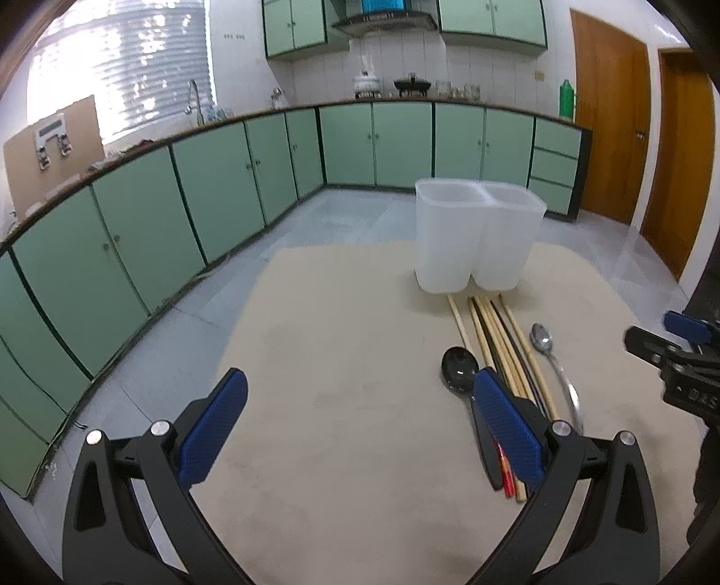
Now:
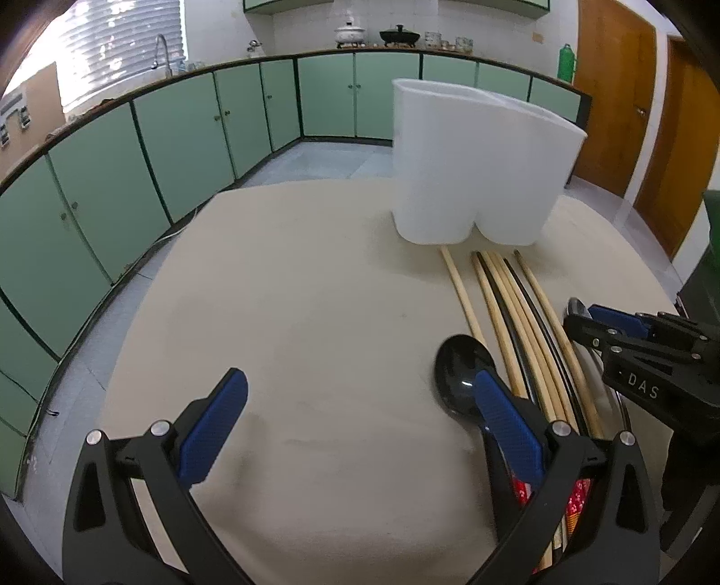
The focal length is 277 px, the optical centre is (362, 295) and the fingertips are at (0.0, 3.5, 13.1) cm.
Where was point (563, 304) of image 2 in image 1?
[529, 330]
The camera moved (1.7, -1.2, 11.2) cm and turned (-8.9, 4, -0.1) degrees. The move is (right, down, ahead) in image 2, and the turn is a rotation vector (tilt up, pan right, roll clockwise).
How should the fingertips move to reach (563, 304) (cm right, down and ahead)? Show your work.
Same point in image 1: (529, 330)
Lens distortion: too large to triangulate
Depth by eye: about 17.5 cm
Right of the camera: about 15.8 cm
Down from the camera: about 0.8 cm
Offset = (right, down, depth) - fingertips = (15.8, 0.8, 17.5) - (0.0, 3.5, 13.1) = (15.8, -2.7, 4.4) cm
Would the fingertips close on that exact spot? no
